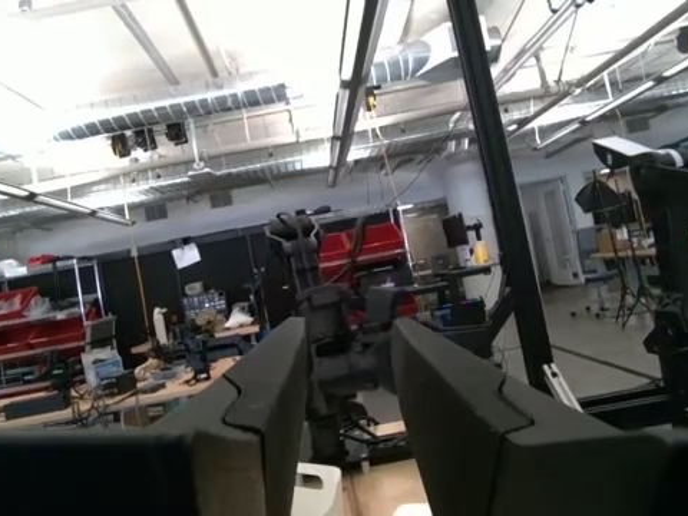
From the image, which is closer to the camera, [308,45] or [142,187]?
[308,45]

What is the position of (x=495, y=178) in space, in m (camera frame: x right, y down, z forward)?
(0.244, -0.129, 0.774)

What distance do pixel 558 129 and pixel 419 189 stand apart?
68.27 inches

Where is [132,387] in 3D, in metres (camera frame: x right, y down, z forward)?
(-1.002, 0.614, 2.114)

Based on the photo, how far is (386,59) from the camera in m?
3.54

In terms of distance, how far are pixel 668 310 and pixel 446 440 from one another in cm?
88.6

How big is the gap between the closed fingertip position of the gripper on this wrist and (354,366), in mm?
441

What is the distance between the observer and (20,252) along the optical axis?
4.66 m

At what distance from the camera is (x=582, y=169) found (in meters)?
5.56

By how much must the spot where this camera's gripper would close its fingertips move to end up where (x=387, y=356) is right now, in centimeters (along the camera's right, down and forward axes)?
(4.4, 8.4, 38.6)

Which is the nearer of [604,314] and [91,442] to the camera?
[91,442]

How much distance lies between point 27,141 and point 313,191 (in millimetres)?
2774

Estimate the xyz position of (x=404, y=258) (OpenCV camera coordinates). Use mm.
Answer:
(593, 8, 4670)

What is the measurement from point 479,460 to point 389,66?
3.84 meters

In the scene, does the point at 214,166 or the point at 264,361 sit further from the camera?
the point at 214,166

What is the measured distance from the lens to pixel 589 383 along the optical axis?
3.44 m

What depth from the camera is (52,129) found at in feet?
11.54

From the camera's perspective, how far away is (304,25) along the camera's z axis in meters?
3.44

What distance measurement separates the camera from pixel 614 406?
2.551 ft

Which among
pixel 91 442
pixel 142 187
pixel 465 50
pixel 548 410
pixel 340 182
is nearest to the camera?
pixel 91 442

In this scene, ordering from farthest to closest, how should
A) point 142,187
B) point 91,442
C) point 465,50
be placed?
point 142,187 > point 465,50 > point 91,442

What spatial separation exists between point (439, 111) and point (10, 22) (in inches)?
140.30

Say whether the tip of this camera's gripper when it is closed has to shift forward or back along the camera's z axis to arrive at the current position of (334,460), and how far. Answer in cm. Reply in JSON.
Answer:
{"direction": "forward", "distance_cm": 63.0}

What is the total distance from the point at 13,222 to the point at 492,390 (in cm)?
583.6

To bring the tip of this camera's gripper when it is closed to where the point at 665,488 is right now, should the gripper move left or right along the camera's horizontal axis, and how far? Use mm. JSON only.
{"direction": "right", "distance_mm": 23}

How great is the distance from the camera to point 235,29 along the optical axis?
331.8cm

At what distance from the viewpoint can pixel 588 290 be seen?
5348 millimetres
